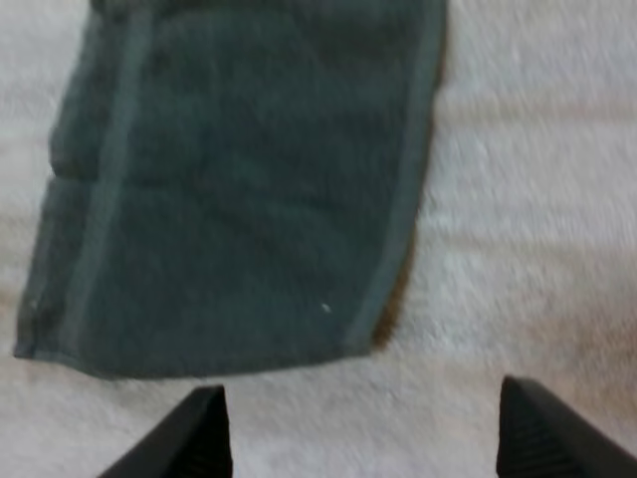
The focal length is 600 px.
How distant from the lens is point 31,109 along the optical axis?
469 millimetres

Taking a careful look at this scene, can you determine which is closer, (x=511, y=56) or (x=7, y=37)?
(x=511, y=56)

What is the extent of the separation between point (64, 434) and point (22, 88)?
265 millimetres

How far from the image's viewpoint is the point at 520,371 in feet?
1.00

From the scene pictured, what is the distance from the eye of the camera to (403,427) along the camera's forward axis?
12.84 inches

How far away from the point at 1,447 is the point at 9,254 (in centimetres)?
14.2

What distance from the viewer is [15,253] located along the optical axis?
0.46m

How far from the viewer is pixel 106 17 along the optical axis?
0.45 metres

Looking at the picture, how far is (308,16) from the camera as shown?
0.37 meters

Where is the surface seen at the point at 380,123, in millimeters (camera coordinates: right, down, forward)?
(31, -70, 341)

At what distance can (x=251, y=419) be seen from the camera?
14.37 inches

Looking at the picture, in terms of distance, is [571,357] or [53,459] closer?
[571,357]

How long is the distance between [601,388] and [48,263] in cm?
37.1

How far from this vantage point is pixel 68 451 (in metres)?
0.42

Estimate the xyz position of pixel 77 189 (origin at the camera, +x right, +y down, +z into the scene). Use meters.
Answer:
(-0.179, -0.042, 0.439)

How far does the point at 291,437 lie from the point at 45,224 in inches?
9.66

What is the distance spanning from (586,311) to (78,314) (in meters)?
0.33

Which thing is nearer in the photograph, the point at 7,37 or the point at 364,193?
the point at 364,193

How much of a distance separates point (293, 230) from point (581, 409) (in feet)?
0.59

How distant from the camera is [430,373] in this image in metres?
0.32

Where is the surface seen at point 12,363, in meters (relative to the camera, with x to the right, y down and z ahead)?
(-0.231, 0.085, 0.450)
